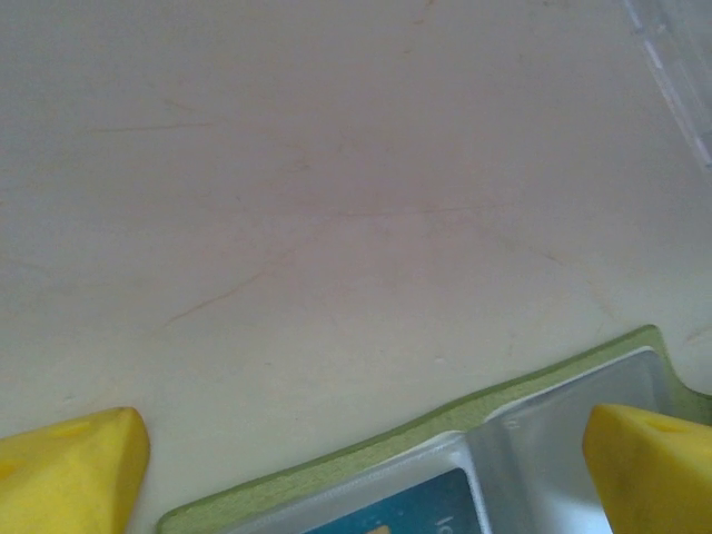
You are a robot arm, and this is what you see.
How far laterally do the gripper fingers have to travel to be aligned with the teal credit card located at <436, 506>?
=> right 17 mm
